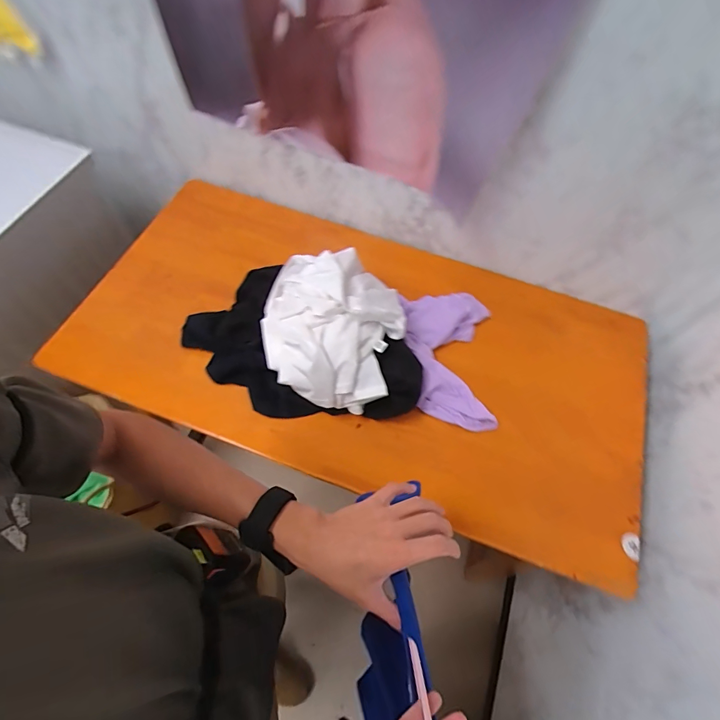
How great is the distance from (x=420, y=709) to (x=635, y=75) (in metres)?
0.79

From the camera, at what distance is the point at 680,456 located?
0.78 metres

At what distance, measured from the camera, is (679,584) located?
67.6 centimetres

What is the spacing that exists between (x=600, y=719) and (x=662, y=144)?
1.00 m

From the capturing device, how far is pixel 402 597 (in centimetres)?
36.0

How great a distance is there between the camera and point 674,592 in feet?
2.22

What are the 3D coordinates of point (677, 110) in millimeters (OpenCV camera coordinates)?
(461, -362, 589)

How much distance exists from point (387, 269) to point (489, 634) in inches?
43.95

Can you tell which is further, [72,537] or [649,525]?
[649,525]

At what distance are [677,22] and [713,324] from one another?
55.6 centimetres

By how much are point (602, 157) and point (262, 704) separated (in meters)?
0.91

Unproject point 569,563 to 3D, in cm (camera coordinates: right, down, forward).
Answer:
(35.3, 34.3, 68.3)

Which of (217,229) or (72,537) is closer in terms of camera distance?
(72,537)

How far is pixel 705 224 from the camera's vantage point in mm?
720

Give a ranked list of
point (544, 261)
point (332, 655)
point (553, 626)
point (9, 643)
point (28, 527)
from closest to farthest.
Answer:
point (9, 643)
point (28, 527)
point (544, 261)
point (553, 626)
point (332, 655)

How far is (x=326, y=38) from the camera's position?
677 millimetres

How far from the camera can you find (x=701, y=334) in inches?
32.77

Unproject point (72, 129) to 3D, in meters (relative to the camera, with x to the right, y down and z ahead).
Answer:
(-0.736, -0.589, 1.037)

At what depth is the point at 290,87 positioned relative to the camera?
771mm

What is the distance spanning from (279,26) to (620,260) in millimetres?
770

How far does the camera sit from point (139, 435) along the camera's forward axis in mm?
406

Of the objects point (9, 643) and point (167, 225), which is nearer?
point (9, 643)

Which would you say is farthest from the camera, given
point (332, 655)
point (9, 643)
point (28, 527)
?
point (332, 655)
